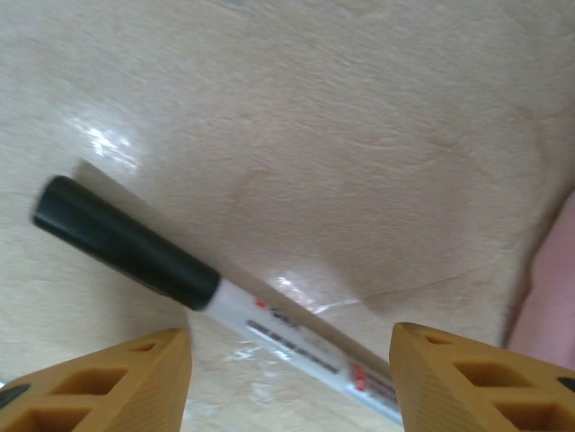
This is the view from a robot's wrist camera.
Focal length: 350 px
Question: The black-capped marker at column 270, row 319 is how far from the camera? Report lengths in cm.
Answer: approximately 9.1 centimetres

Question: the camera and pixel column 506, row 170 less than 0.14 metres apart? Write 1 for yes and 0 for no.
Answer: 1

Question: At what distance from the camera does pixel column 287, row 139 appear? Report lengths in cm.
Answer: approximately 8.0 centimetres

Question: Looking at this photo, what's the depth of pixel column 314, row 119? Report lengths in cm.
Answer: approximately 7.9 centimetres

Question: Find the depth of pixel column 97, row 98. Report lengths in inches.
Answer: approximately 2.8 inches

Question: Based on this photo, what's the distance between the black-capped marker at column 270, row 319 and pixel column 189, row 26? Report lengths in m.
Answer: approximately 0.070 metres

